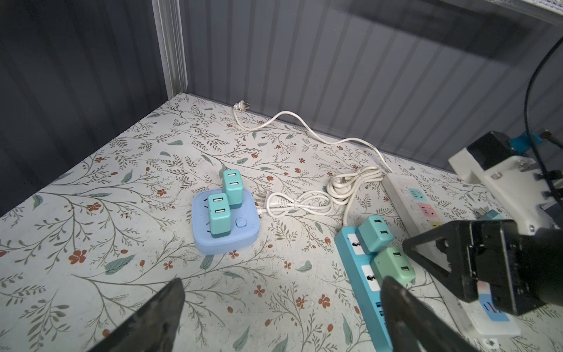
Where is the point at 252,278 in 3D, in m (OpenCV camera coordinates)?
(-0.043, 0.137, 0.281)

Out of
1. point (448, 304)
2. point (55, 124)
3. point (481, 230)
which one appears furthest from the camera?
point (55, 124)

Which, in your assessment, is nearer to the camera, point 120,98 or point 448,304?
point 448,304

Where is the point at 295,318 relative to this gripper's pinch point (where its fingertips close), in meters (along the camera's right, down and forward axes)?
(0.018, 0.124, 0.165)

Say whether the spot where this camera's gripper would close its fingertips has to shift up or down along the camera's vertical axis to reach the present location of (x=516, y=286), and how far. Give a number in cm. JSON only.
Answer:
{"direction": "down", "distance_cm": 3.0}

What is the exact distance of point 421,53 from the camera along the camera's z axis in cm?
47.8

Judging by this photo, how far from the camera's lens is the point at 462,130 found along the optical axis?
0.570 meters

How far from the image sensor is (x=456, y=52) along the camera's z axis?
46.5 centimetres

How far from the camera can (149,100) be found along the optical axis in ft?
1.776

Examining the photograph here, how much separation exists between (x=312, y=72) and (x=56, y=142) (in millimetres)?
561

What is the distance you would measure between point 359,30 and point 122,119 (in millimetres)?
599

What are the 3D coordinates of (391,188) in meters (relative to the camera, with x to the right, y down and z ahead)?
(0.256, 0.028, 0.463)

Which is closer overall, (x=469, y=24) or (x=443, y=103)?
(x=469, y=24)

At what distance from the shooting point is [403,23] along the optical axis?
1.479ft

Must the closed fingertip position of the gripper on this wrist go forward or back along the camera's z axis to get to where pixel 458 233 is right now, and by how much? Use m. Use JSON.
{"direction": "forward", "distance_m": 0.092}

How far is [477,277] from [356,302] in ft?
0.520

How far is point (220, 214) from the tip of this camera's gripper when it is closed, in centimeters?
17.9

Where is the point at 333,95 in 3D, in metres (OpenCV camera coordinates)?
(0.150, -0.218, 0.575)

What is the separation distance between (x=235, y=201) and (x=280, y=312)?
0.509ft

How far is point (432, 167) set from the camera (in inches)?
25.84

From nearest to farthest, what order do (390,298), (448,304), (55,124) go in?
(390,298) < (448,304) < (55,124)

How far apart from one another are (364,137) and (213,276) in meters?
0.567

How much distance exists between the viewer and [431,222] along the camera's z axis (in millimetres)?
395

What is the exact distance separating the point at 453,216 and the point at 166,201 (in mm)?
620

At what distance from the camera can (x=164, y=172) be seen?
0.377 m

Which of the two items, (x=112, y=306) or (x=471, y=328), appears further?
(x=471, y=328)

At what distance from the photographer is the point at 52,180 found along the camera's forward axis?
1.150ft
